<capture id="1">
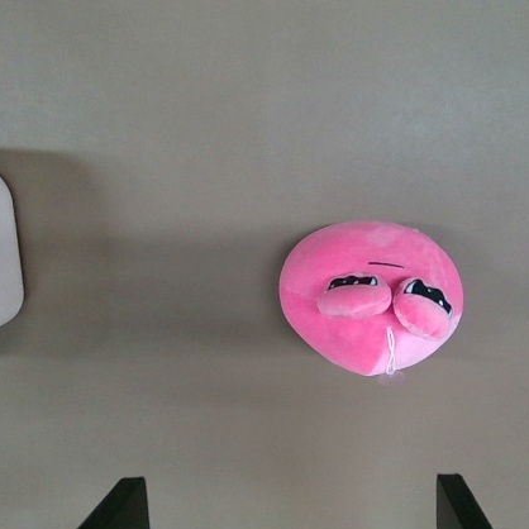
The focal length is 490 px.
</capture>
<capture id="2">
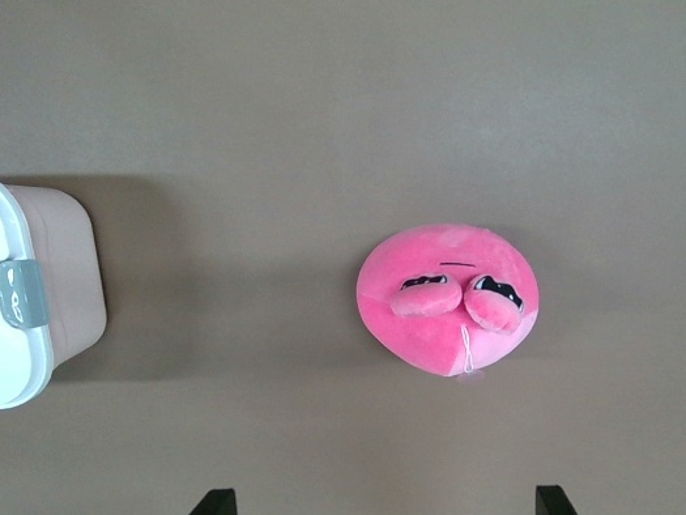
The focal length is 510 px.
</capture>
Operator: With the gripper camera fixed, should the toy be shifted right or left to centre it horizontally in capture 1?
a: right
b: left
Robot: b
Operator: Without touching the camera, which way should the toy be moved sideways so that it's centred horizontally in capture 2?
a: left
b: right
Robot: a
